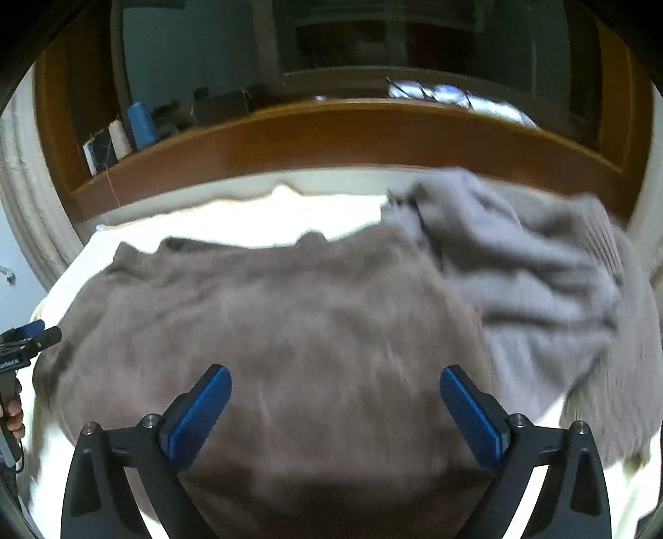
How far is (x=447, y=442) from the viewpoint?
0.374ft

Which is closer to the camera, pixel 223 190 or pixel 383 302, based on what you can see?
pixel 383 302

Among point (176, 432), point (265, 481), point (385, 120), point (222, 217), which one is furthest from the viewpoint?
point (222, 217)

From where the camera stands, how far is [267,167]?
1.270 feet

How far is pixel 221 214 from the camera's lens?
40.5 centimetres

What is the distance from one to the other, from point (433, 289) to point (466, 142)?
0.293 metres

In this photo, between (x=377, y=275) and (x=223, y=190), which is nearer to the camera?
(x=377, y=275)

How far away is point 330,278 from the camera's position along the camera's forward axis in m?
0.221

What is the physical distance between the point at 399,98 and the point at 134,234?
0.564 metres

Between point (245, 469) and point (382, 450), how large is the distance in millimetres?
78

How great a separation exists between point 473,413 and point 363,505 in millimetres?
77

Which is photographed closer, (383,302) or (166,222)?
(383,302)

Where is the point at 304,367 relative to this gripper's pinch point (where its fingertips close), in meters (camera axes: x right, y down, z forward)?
(-0.020, 0.015, 0.035)

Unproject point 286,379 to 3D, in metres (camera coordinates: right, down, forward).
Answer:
(-0.030, 0.059, 0.160)

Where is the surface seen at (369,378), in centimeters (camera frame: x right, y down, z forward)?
(2.2, 5.5, 15.2)

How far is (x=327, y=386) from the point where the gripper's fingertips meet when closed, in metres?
0.033

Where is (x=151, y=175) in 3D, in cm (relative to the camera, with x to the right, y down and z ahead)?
(-37.7, -23.5, 39.5)

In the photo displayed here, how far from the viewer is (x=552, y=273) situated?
149 millimetres

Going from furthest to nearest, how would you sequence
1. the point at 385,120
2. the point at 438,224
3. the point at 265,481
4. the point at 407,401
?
the point at 385,120, the point at 438,224, the point at 407,401, the point at 265,481

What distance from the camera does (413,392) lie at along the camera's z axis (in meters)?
0.136

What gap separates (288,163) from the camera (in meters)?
0.380

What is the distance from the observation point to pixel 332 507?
9.6cm

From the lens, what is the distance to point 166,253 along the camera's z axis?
28.2cm

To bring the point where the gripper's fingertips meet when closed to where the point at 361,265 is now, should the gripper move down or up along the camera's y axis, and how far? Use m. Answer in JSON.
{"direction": "up", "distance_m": 0.057}

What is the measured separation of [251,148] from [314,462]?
424 mm

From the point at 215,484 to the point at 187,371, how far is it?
0.090m

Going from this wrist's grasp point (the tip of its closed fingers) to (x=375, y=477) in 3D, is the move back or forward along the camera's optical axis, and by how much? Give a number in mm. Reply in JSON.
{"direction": "back", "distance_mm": 23}
